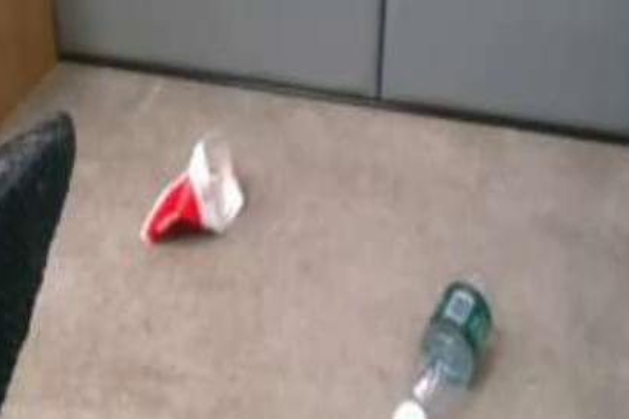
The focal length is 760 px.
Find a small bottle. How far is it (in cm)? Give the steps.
Location: (458, 328)
Endpoints: (419, 361), (471, 381)
Apparent size = sqrt((471 - 419)^2 + (381 - 361)^2) = 56 px
True size ≈ 5.5 cm
Distance = focal length * true size / apparent size = 760 * 5.5 / 56 = 74.6 cm
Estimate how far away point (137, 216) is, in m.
0.965
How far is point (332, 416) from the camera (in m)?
0.720
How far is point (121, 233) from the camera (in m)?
0.935
